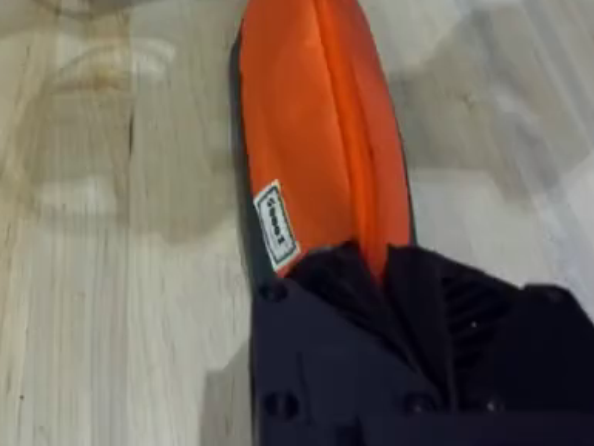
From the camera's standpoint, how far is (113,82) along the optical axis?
32.9 centimetres

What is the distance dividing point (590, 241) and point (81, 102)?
0.981 ft

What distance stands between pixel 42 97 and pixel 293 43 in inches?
6.62

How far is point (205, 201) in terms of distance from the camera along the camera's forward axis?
11.78 inches

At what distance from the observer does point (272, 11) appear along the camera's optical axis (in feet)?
0.844

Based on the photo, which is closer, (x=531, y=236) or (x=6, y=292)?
(x=6, y=292)

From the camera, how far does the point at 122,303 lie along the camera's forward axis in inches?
10.39

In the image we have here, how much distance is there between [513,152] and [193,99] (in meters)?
0.195

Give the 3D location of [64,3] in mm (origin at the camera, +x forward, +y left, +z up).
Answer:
(355, 153, 144)

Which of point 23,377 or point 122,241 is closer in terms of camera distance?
point 23,377

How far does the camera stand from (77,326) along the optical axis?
25.5 centimetres

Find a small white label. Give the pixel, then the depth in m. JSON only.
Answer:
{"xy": [278, 226], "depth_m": 0.232}

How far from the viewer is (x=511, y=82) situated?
383mm

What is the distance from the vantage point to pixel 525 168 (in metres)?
0.348

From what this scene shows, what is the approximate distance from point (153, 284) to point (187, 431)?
71mm

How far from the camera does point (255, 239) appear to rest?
0.288m

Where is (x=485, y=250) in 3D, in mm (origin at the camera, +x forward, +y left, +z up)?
(314, -100, -15)

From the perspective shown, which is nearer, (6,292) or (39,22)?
(6,292)
